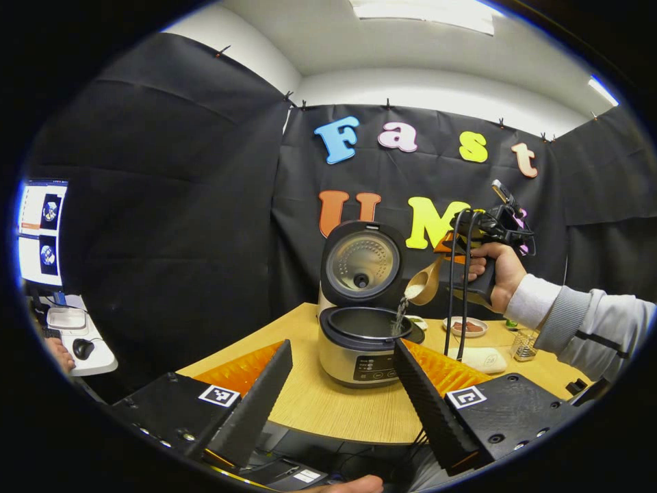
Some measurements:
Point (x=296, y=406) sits 29.7 centimeters from the camera.
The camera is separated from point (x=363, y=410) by 29.1 centimeters.
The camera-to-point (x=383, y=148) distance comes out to 106.5 centimeters.
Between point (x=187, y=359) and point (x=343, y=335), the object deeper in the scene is point (x=187, y=359).
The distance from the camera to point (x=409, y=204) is 103.4 centimeters.
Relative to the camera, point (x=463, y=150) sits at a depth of 95.8 centimeters.
